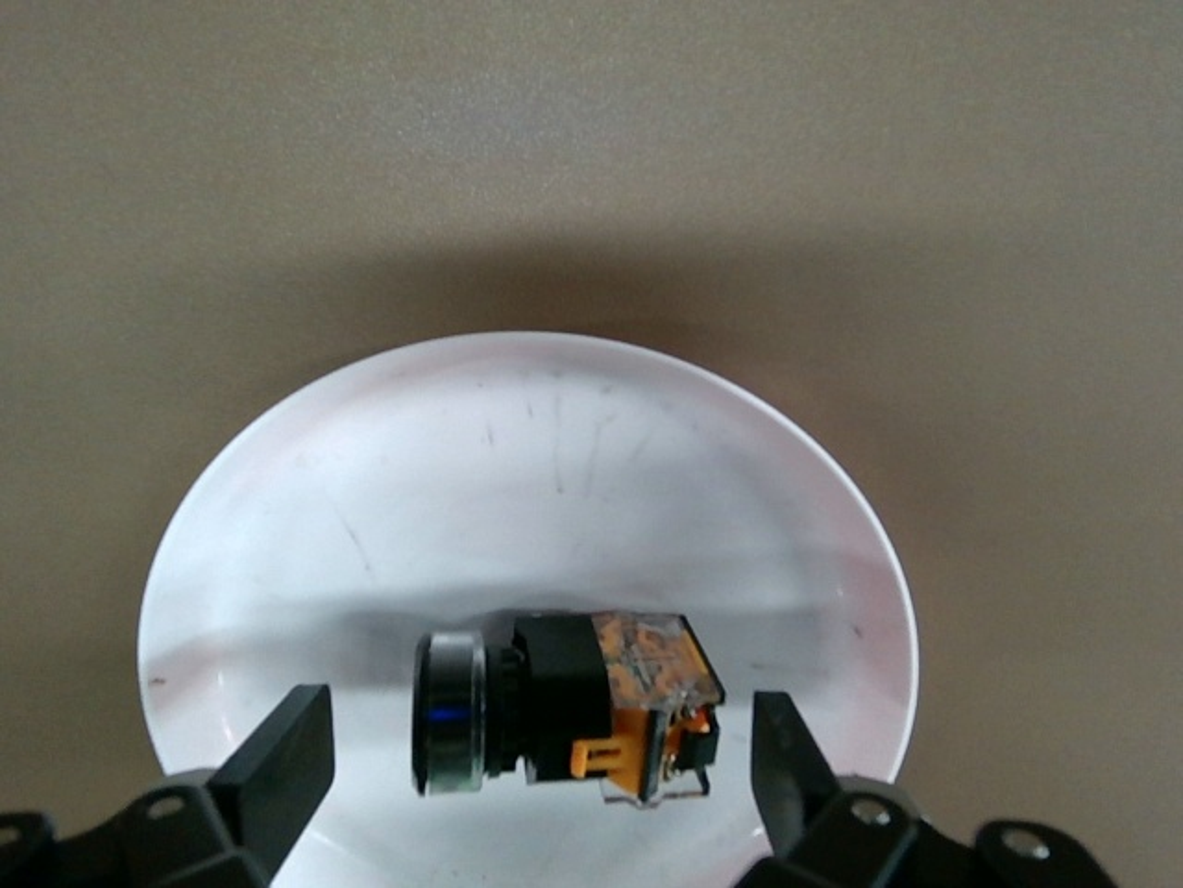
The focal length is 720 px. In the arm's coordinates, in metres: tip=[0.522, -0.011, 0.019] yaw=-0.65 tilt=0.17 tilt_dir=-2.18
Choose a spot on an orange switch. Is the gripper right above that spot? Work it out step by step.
Orange switch: pixel (564, 713)
Where the gripper would land: (548, 708)
Error right in the picture ≈ 0.004 m
Error up in the picture ≈ 0.004 m
Picture right, in the arm's axes = (cos(yaw), sin(yaw)) = (cos(-0.65), sin(-0.65)) = (0.796, -0.605)
Picture up, in the arm's axes = (-sin(yaw), cos(yaw)) = (0.605, 0.796)
Move = error right · picture right + error up · picture up = 0.004 · (0.796, -0.605) + 0.004 · (0.605, 0.796) = (0.006, 0.001) m
Target = tip + move = (0.522, -0.011) + (0.006, 0.001) = (0.528, -0.010) m
Distance to move = √(0.006² + 0.001²) = 0.006 m
Lined up (within 0.02 m)? 0.006 < 0.02, so yes
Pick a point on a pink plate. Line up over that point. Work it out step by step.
Pink plate: pixel (535, 465)
Where the gripper would land: (548, 708)
Error right in the picture ≈ -0.002 m
Error up in the picture ≈ 0.051 m
Picture right, in the arm's axes = (cos(yaw), sin(yaw)) = (cos(-0.65), sin(-0.65)) = (0.796, -0.605)
Picture up, in the arm's axes = (-sin(yaw), cos(yaw)) = (0.605, 0.796)
Move = error right · picture right + error up · picture up = -0.002 · (0.796, -0.605) + 0.051 · (0.605, 0.796) = (0.029, 0.042) m
Target = tip + move = (0.522, -0.011) + (0.029, 0.042) = (0.551, 0.031) m
Distance to move = √(0.029² + 0.042²) = 0.051 m
Lined up already (within 0.02 m)? 0.051 ≥ 0.02, so no
